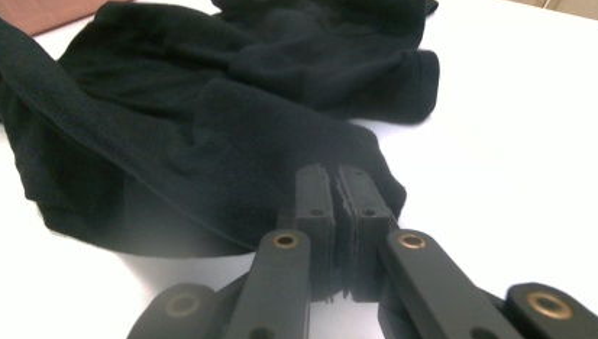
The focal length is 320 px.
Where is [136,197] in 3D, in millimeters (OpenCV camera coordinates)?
(-86, 15, 168)

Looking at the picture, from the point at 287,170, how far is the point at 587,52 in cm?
31.1

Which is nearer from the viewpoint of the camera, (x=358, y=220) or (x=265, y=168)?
(x=358, y=220)

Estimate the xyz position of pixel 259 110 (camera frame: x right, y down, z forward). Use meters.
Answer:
(-0.022, -0.033, 0.177)

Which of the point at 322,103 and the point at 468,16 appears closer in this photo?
the point at 322,103

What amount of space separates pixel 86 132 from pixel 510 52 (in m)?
0.339

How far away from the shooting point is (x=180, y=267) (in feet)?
0.557

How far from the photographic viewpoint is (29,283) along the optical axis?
0.553 feet

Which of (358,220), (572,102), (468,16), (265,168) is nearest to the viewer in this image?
(358,220)

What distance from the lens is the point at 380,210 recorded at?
3.07 inches

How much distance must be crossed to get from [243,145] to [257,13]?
22.1cm

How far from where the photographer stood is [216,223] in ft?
0.443

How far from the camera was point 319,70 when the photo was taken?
22.6 cm

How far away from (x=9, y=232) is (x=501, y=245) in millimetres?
284

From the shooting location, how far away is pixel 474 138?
22.0 cm

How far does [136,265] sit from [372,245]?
147 mm

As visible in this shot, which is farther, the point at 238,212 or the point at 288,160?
the point at 288,160

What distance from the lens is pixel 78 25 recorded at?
35.9cm

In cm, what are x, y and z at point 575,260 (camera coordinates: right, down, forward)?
(14.4, 4.7, 16.1)

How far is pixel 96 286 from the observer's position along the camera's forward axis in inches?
6.51

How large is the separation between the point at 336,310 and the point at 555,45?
12.62 inches

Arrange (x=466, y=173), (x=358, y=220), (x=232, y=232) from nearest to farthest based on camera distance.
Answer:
(x=358, y=220)
(x=232, y=232)
(x=466, y=173)

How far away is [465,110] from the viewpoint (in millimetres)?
239
